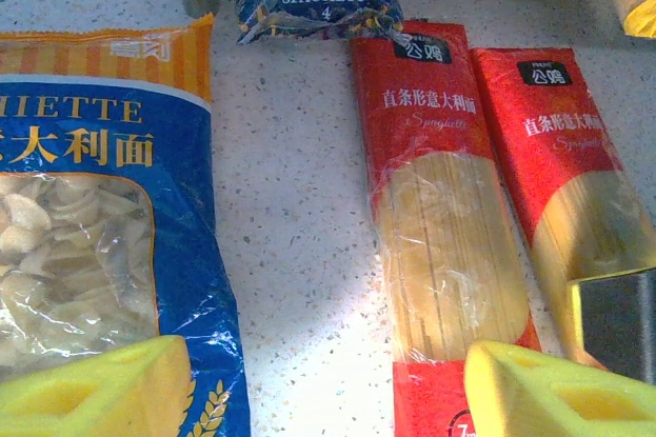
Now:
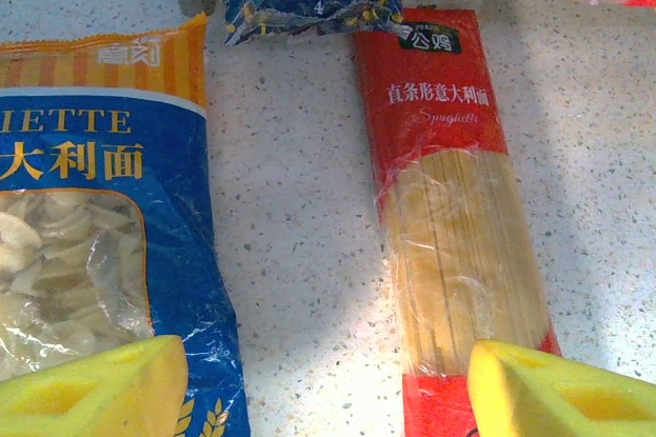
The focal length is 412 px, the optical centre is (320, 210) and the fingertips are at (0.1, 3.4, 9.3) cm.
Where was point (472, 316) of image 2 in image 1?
[459, 307]
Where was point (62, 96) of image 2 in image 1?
[76, 85]
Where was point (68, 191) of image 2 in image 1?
[81, 175]
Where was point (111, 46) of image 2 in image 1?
[122, 40]
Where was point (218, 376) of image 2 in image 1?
[219, 358]
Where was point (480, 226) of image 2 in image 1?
[467, 224]
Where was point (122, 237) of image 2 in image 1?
[131, 222]
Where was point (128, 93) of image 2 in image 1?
[140, 85]
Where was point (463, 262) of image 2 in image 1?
[452, 257]
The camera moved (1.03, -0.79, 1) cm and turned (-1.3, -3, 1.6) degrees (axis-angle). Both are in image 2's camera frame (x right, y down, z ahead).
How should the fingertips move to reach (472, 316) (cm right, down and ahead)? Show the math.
Match in image 1: (459, 307)
Lens distortion: small
Without the rotation = (459, 307) rotated by (1.3, 3, -1.6) degrees = (485, 295)
Disparity in y = 295 - 316 = -21 px
Pixels from centre = 295 - 210 = 85 px
Depth = (focal length * move down - pixels from centre * move ahead) / disparity = (412 * (-0.79) - 85 * 1) / (-21) = (-325.48 - 85) / (-21) = -410.48 / (-21) = 19.5 cm
Right of the camera = (x - centre x) * depth / focal length = (472 - 320) * 19.5 / 412 = 7.2 cm
Down from the camera = (y - centre y) * depth / focal length = (316 - 210) * 19.5 / 412 = 5.0 cm
From the fingertips = (right, down, depth) - fingertips = (7.2, 5.0, 19.5) - (0.1, 3.4, 9.3) = (7.1, 1.6, 10.2) cm
Between the fingers? no
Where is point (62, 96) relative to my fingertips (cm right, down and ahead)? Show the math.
Match in image 1: (76, 85)
Lens distortion: small
Without the rotation = (76, 85) rotated by (1.3, 3, -1.6) degrees = (99, 85)
Disparity in x = 99 - 62 = 37 px
Pixels from centre = 99 - 320 = -221 px
Depth = (focal length * move right - pixels from centre * move ahead) / disparity = (412 * 1.03 - (-221) * 1) / 37 = (424.36 - (-221)) / 37 = 645.36 / 37 = 17.4 cm
Right of the camera = (x - centre x) * depth / focal length = (62 - 320) * 17.4 / 412 = -10.9 cm
Down from the camera = (y - centre y) * depth / focal length = (96 - 210) * 17.4 / 412 = -4.8 cm
From the fingertips = (right, down, depth) - fingertips = (-10.9, -4.8, 17.4) - (0.1, 3.4, 9.3) = (-11.0, -8.2, 8.1) cm
Between the fingers? no
